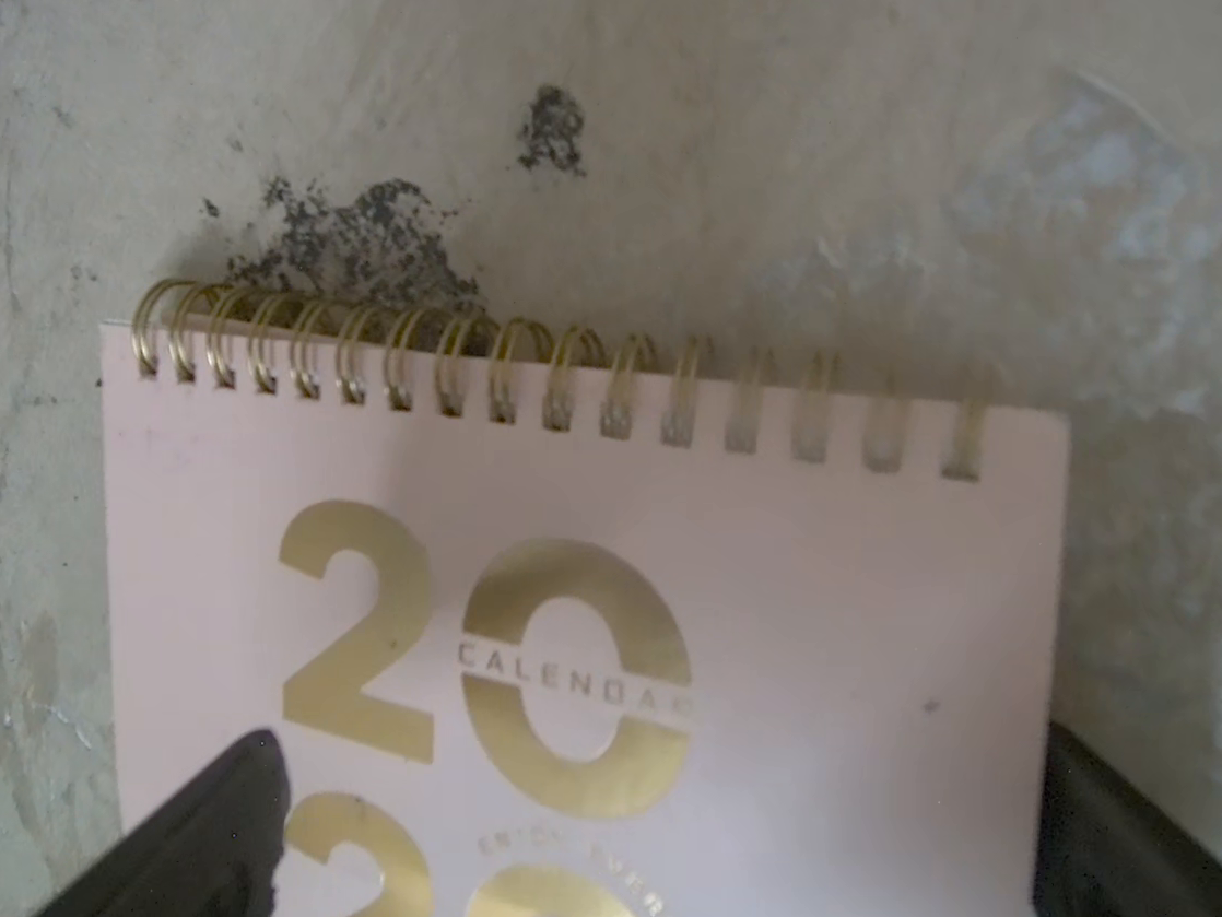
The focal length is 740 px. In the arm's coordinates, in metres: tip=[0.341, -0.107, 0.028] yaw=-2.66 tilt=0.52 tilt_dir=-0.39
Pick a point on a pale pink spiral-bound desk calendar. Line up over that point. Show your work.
Pale pink spiral-bound desk calendar: pixel (778, 857)
Where the gripper would land: (655, 764)
Offset right in the picture: about 0.015 m
Offset up in the picture: about -0.009 m
Picture right, in the arm's axes = (cos(yaw), sin(yaw)) = (cos(-2.66), sin(-2.66)) = (-0.886, -0.463)
Picture up, in the arm's axes = (-sin(yaw), cos(yaw)) = (0.463, -0.886)
Move = offset right * picture right + offset up * picture up = 0.015 * (-0.886, -0.463) + (-0.009) * (0.463, -0.886) = (-0.017, 0.001) m
Goal = tip + move = (0.341, -0.107) + (-0.017, 0.001) = (0.324, -0.106) m
Distance to move = sqrt((-0.017)^2 + 0.001^2) = 0.017 m
Lined up before moving (within 0.02 m)? 0.017 < 0.02, so yes
